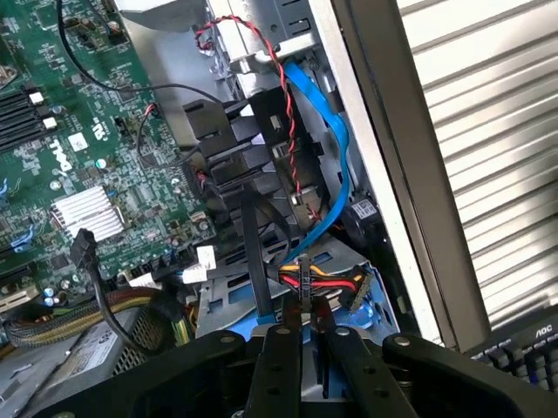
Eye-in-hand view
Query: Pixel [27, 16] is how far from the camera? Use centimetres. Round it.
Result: 27 centimetres
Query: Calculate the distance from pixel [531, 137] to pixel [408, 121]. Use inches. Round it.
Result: 12 inches
